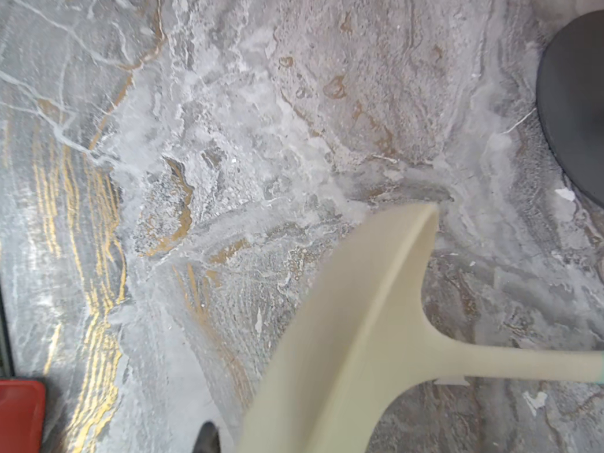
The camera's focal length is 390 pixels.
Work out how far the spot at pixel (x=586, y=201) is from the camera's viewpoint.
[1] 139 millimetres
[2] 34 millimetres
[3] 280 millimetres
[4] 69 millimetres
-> [3]
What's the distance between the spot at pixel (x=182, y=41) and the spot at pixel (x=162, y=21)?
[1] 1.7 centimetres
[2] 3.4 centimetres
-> [1]
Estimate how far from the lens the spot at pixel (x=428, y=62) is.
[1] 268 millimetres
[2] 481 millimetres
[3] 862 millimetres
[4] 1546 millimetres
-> [1]
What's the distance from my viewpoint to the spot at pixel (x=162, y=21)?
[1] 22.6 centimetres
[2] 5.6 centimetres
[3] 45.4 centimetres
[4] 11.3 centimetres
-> [1]
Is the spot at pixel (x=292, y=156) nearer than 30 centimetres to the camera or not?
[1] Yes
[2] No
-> [1]
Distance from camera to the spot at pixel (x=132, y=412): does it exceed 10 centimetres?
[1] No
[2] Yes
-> [2]
